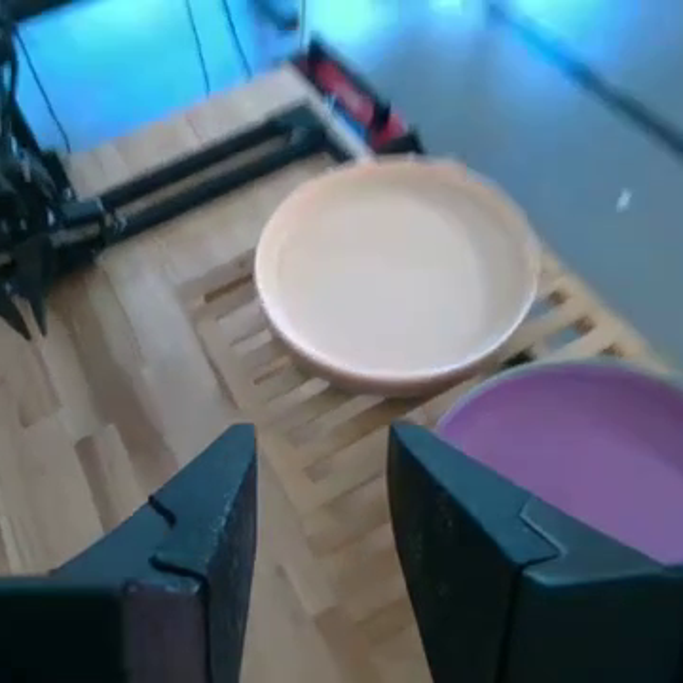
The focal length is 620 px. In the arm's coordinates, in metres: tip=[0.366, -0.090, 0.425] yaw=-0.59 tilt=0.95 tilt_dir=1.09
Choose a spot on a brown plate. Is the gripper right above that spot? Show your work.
Brown plate: at (399, 255)
Going straight down, the gripper lands at: (358, 650)
Error right in the image ≈ 0.050 m
Error up in the image ≈ 0.249 m
Image right, in the arm's axes = (cos(yaw), sin(yaw)) = (cos(-0.59), sin(-0.59)) = (0.831, -0.556)
Image up, in the arm's axes = (-sin(yaw), cos(yaw)) = (0.556, 0.831)
Move = error right × image right + error up × image up = 0.050 × (0.831, -0.556) + 0.249 × (0.556, 0.831) = (0.180, 0.179) m
New position = tip + move = (0.366, -0.090) + (0.180, 0.179) = (0.546, 0.089) m
Length of the move = √(0.180² + 0.179²) = 0.254 m
Lined up (within 0.02 m)? 0.254 ≥ 0.02, so no
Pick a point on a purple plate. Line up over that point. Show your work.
Purple plate: at (592, 433)
Going straight down, the gripper lands at: (358, 650)
Error right in the image ≈ 0.140 m
Error up in the image ≈ 0.103 m
Image right, in the arm's axes = (cos(yaw), sin(yaw)) = (cos(-0.59), sin(-0.59)) = (0.831, -0.556)
Image up, in the arm's axes = (-sin(yaw), cos(yaw)) = (0.556, 0.831)
Move = error right × image right + error up × image up = 0.140 × (0.831, -0.556) + 0.103 × (0.556, 0.831) = (0.174, 0.008) m
New position = tip + move = (0.366, -0.090) + (0.174, 0.008) = (0.540, -0.082) m
Length of the move = √(0.174² + 0.008²) = 0.174 m
Lined up before the move (within 0.02 m)? 0.174 ≥ 0.02, so no
